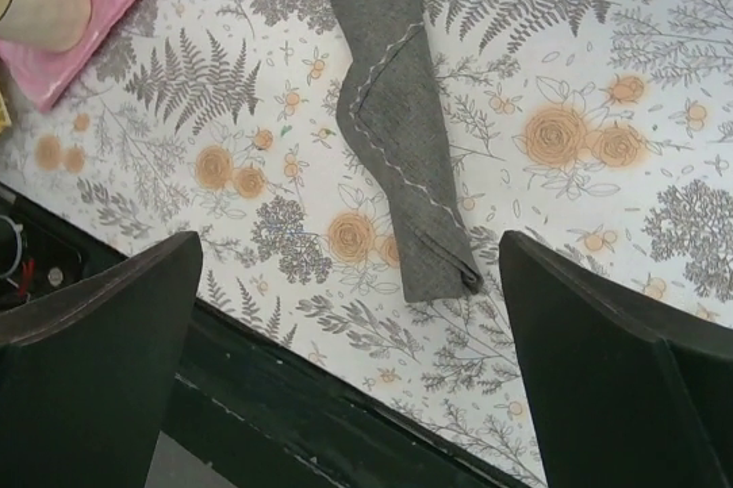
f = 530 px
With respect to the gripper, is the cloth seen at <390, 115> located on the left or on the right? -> right
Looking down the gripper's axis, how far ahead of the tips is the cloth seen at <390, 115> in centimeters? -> 20.2
